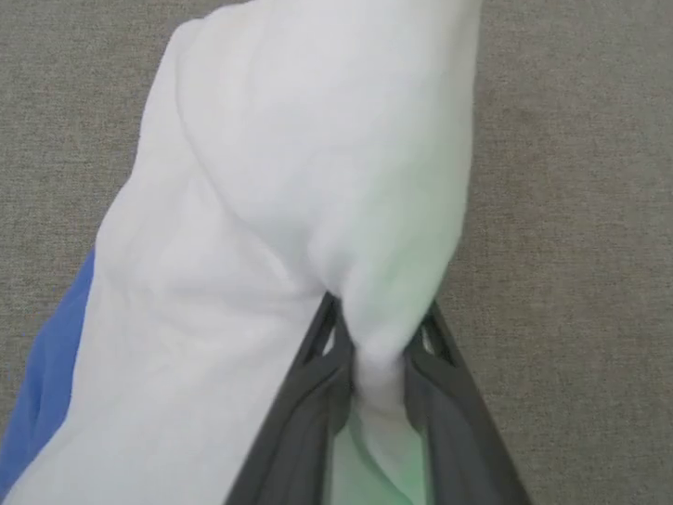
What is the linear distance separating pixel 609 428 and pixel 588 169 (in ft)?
0.391

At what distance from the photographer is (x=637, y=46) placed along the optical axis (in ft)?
0.800

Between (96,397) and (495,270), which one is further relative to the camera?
(495,270)

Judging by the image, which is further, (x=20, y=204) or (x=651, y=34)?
(x=651, y=34)

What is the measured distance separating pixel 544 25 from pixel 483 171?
0.109 meters

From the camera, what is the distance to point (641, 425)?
17.8 cm

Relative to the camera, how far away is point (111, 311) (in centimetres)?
12.4

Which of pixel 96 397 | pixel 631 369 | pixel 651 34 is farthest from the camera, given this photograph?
pixel 651 34

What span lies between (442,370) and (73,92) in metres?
0.222

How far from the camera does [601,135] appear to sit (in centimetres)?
22.1

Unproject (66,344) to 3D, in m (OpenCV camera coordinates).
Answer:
(-0.081, 0.028, 0.146)

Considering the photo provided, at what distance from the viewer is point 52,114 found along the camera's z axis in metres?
0.216

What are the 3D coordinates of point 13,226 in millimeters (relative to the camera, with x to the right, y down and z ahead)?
(-132, -11, 198)

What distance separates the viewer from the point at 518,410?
7.04 inches

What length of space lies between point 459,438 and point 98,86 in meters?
0.229

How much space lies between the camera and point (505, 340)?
18.6 centimetres

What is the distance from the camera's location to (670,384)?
0.182 metres

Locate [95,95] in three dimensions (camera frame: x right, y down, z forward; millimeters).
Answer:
(-112, -74, 220)

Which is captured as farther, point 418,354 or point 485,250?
point 485,250

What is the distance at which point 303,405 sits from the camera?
0.072 metres

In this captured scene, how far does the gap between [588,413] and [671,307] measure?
0.064 meters

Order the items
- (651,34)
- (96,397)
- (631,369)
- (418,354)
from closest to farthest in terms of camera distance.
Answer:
(418,354), (96,397), (631,369), (651,34)
